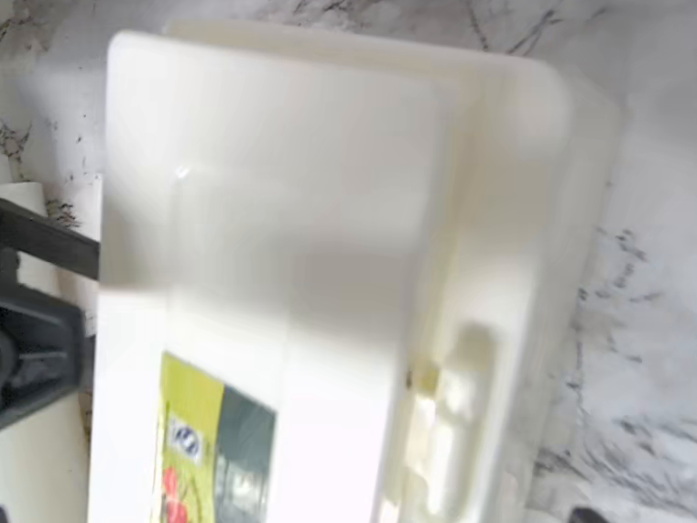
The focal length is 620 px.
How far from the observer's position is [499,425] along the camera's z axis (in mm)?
110

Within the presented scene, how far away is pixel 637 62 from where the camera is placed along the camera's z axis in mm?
154

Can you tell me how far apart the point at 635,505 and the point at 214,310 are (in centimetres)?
12.4

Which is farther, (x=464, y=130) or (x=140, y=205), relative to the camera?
(x=140, y=205)

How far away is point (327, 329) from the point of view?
11.3 centimetres

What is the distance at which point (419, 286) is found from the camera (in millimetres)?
107

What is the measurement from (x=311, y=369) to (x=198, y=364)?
28 millimetres

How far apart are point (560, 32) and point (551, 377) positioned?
0.286 feet

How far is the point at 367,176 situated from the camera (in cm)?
10.5

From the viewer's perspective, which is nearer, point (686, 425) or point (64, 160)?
point (686, 425)

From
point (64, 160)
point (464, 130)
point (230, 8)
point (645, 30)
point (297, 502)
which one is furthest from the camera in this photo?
point (64, 160)

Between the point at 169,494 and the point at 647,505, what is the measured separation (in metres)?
0.122

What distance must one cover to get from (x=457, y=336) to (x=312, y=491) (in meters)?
0.040

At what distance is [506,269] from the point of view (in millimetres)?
104

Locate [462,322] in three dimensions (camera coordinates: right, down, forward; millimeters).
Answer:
(19, 9, 109)

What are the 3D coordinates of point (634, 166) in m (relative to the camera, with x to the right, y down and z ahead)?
(0.070, -0.023, 0.159)

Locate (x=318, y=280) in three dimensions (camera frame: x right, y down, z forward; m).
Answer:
(-0.006, 0.003, 0.112)

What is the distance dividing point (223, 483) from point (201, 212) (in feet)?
0.177

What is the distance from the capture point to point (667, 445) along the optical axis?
0.549 ft

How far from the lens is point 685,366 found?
0.162 meters

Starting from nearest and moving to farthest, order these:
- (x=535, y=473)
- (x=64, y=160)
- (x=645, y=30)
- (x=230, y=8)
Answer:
(x=645, y=30)
(x=535, y=473)
(x=230, y=8)
(x=64, y=160)

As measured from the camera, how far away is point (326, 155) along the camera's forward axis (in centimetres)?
10.6

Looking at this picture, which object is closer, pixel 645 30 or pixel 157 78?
pixel 157 78
